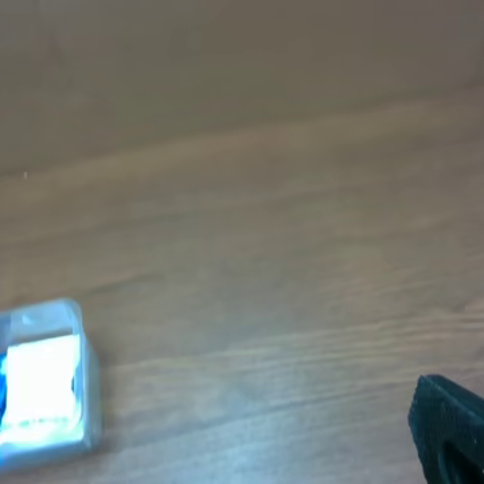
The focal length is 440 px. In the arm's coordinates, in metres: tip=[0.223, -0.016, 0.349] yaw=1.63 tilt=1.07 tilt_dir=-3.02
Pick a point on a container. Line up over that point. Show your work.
Container: pixel (62, 323)
Where the gripper would land: below the picture
Gap right in the picture ~ -0.183 m
Gap up in the picture ~ 0.175 m
Picture right, in the arm's axes = (cos(yaw), sin(yaw)) = (cos(1.63), sin(1.63)) = (-0.059, 0.998)
Picture up, in the arm's axes = (-sin(yaw), cos(yaw)) = (-0.998, -0.059)
Move = gap right * picture right + gap up * picture up = -0.183 * (-0.059, 0.998) + 0.175 * (-0.998, -0.059) = (-0.164, -0.193) m
Target = tip + move = (0.223, -0.016) + (-0.164, -0.193) = (0.059, -0.209) m
Length of the move = sqrt((-0.164)**2 + (-0.193)**2) = 0.253 m
Lined up to begin with (within 0.02 m)? 0.253 >= 0.02, so no
